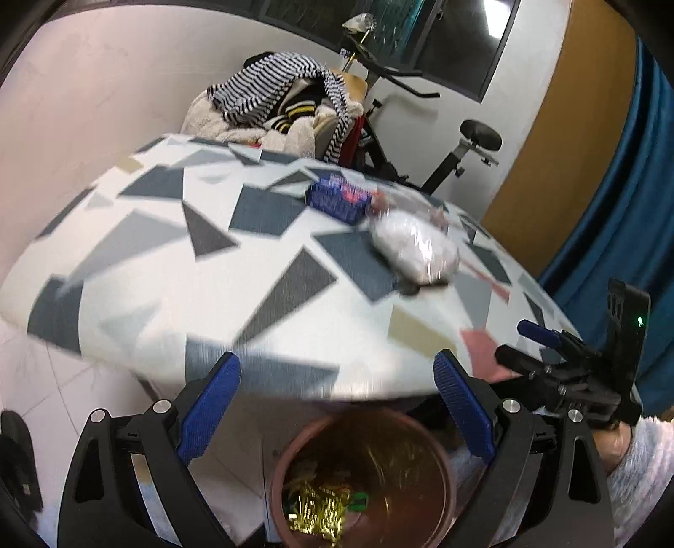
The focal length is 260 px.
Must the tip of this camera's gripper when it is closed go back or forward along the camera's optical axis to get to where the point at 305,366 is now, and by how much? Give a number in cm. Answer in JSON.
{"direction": "forward", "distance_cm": 5.8}

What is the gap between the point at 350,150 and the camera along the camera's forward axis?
3.342 feet

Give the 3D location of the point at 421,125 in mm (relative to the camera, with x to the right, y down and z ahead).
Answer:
(486, -874, 1222)

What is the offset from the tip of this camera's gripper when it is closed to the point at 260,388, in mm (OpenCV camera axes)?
(-53, 43, 38)

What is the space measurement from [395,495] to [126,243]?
23.11 inches

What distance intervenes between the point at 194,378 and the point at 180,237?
16.3 cm

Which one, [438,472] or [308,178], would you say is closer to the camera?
[438,472]

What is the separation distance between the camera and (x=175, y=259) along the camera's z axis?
220 mm

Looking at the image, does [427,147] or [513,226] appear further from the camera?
[427,147]

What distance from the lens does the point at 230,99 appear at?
28.25 inches

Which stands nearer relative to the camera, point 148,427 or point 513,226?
point 148,427

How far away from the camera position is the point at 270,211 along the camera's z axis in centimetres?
34.4

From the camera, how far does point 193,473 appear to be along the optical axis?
1.317 ft

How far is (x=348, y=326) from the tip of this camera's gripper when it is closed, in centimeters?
10.3

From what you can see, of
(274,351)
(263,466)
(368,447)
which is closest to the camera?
(274,351)

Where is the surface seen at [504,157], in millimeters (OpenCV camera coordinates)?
(887, -641, 1037)

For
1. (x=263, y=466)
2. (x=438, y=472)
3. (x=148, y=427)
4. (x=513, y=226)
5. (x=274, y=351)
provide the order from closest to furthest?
1. (x=148, y=427)
2. (x=274, y=351)
3. (x=438, y=472)
4. (x=263, y=466)
5. (x=513, y=226)

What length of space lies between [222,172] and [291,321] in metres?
0.334

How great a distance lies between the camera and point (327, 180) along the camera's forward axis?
1.294 feet

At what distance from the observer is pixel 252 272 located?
24.5 cm

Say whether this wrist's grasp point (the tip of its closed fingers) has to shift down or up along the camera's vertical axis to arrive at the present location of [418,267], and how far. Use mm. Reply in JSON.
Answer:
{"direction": "up", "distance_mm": 49}

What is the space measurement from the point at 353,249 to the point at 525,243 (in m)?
0.719

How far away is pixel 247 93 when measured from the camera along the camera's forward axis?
726 mm

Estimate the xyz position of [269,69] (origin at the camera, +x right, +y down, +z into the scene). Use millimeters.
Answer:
(-242, -779, 702)

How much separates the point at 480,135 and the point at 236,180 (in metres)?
0.991

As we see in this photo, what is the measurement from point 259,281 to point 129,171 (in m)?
0.347

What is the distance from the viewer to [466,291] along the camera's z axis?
1.157ft
